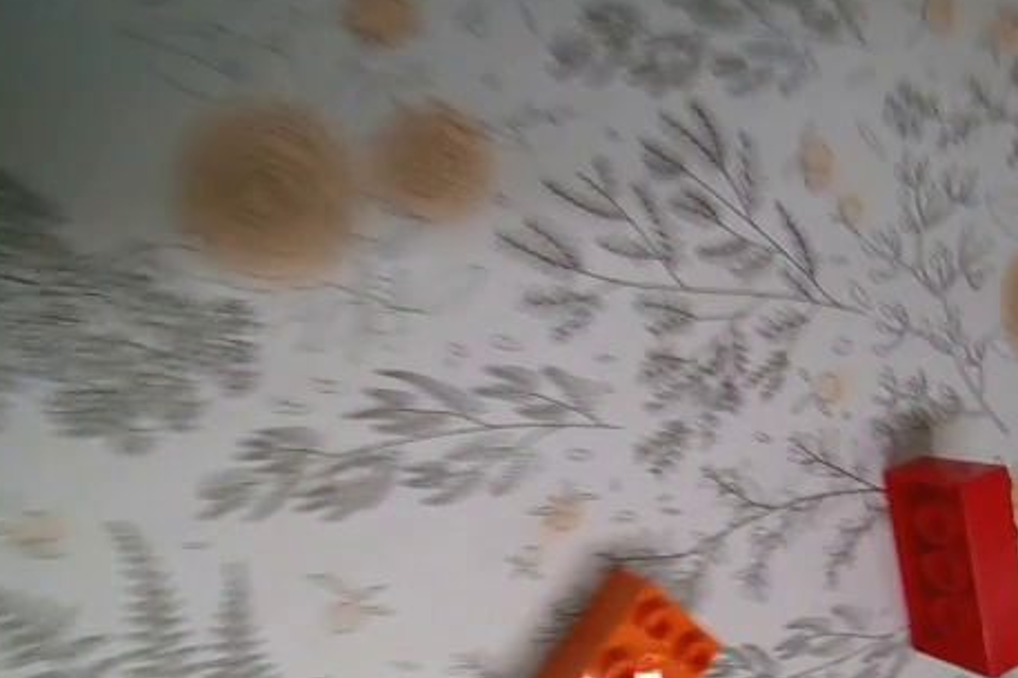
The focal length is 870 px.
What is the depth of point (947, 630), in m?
0.27
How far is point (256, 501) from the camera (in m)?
0.21
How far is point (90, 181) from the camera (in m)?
0.19
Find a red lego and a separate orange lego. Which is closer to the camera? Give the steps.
Red lego: at (954, 519), depth ≈ 25.8 cm
Separate orange lego: at (627, 663), depth ≈ 22.4 cm
Comparison: 22.4 < 25.8
Closer: separate orange lego
